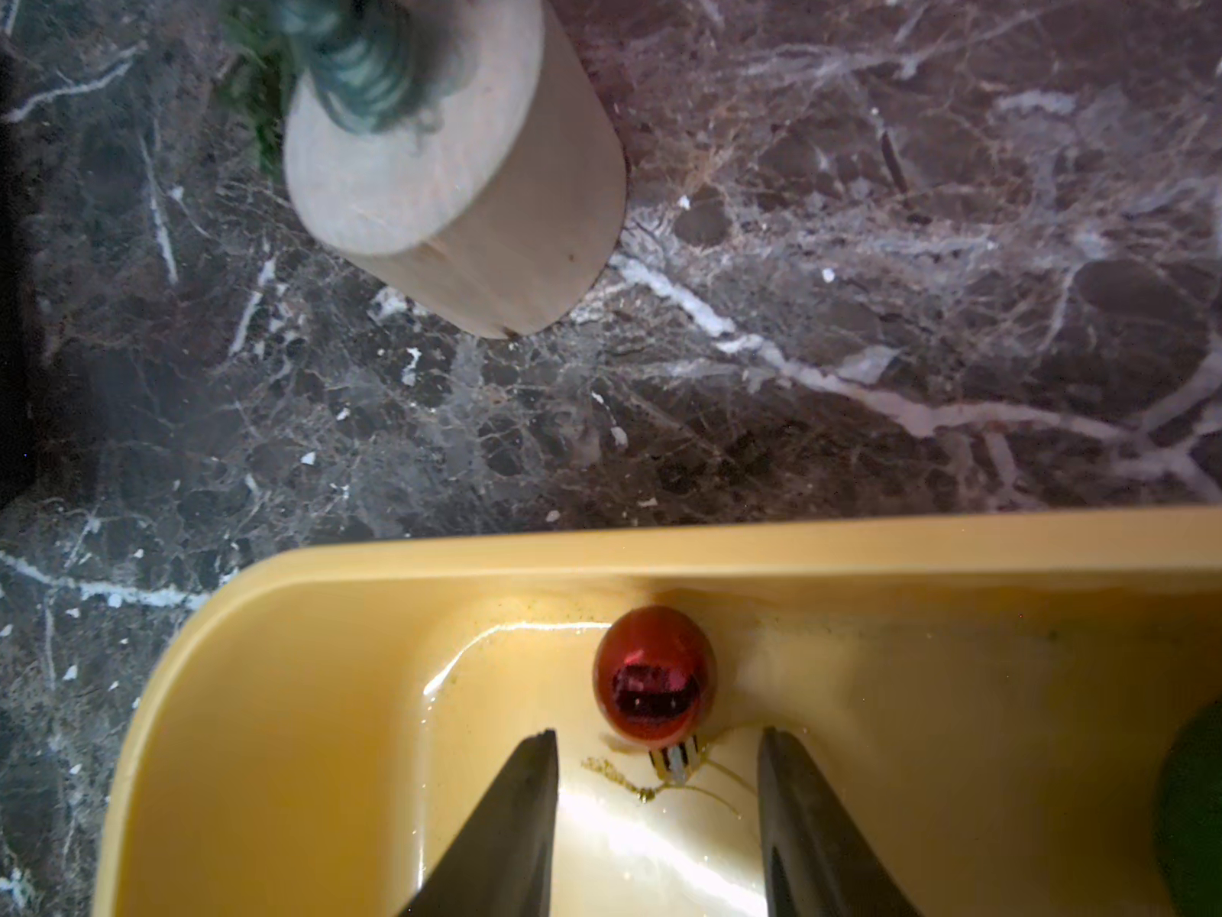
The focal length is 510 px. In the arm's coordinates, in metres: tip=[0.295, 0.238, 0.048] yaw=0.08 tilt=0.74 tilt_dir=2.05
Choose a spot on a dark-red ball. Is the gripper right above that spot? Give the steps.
Dark-red ball: at (655, 674)
Spot straight below the gripper: (671, 747)
Offset right in the image ~ -0.002 m
Offset up in the image ~ 0.013 m
Image right, in the arm's axes = (cos(yaw), sin(yaw)) = (cos(0.08), sin(0.08)) = (0.997, 0.080)
Image up, in the arm's axes = (-sin(yaw), cos(yaw)) = (-0.080, 0.997)
Move = offset right * image right + offset up * image up = -0.002 * (0.997, 0.080) + 0.013 * (-0.080, 0.997) = (-0.003, 0.013) m
Target = tip + move = (0.295, 0.238) + (-0.003, 0.013) = (0.292, 0.251) m
Length of the move = sqrt((-0.003)**2 + 0.013**2) = 0.013 m
Lined up (within 0.02 m)? 0.013 < 0.02, so yes
